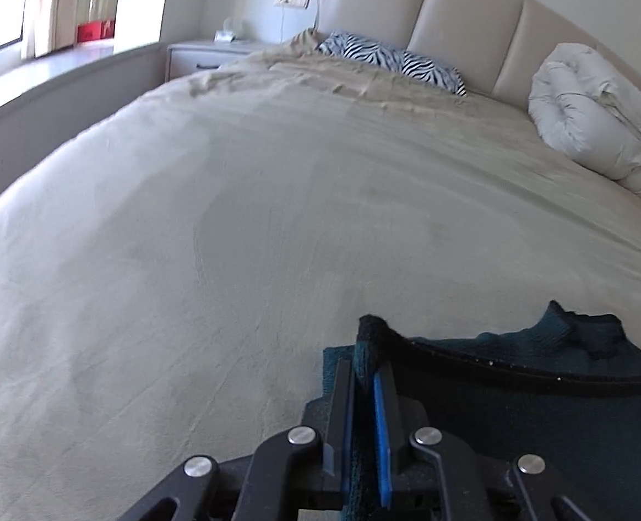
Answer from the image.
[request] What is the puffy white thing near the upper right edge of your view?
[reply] A bundled-up duvet
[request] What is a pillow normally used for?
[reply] It is used to support the head while sleeping or resting.
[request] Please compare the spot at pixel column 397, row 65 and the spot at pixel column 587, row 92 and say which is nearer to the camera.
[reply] the spot at pixel column 587, row 92
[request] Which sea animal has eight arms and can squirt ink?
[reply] An octopus
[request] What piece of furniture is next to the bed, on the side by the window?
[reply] A nightstand is next to the bed on that side.
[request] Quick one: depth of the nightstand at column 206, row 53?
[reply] around 129.6 centimeters
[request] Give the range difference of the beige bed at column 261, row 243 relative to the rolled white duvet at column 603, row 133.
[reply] around -53.8 centimeters
